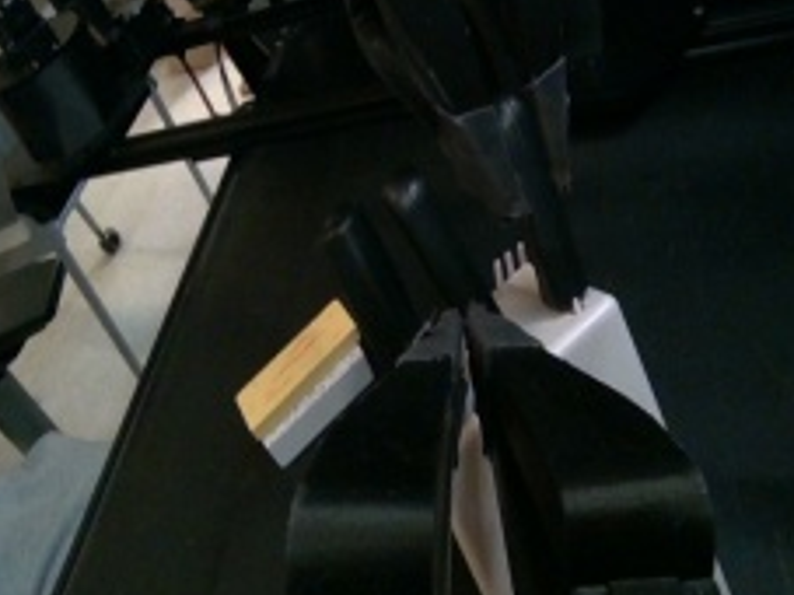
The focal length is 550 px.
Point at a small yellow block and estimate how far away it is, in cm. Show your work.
Position in the image: (299, 369)
Endpoints: (280, 352), (312, 384)
Size in pixels = sqrt((312 - 280)^2 + (384 - 352)^2) = 45 px
Actual size: about 2.5 cm
Depth = focal length * actual size / size in pixels = 550 * 2.5 / 45 = 30.6 cm
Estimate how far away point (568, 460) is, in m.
0.077
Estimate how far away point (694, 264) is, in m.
0.324
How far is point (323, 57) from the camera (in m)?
0.589
